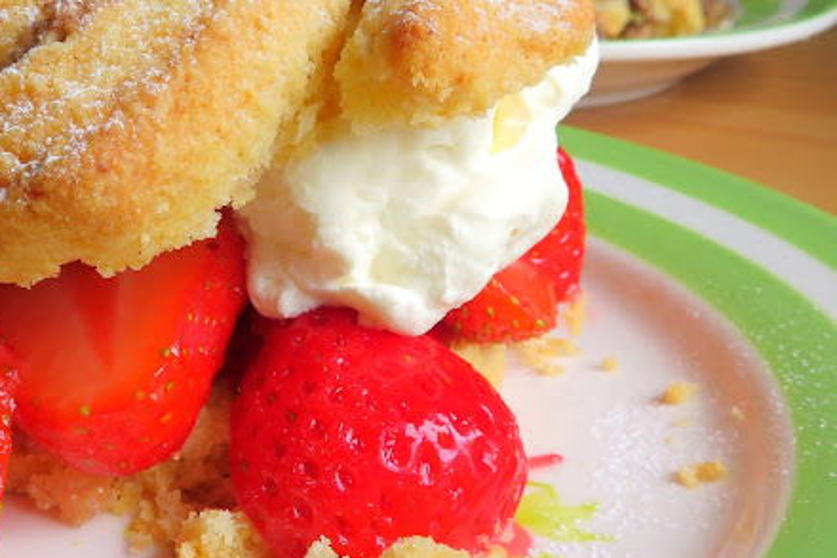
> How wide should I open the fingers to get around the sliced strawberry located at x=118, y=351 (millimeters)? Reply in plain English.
The sliced strawberry located at x=118, y=351 is approximately 29 millimeters in width.
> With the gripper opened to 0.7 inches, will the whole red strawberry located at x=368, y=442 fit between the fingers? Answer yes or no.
no
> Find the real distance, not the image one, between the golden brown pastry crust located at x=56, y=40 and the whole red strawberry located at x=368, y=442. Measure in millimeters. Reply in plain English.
The golden brown pastry crust located at x=56, y=40 and the whole red strawberry located at x=368, y=442 sit about 54 millimeters from each other.
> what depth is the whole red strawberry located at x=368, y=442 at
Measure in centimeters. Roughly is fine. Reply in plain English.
Measured from the camera, the whole red strawberry located at x=368, y=442 is 22 centimeters away.
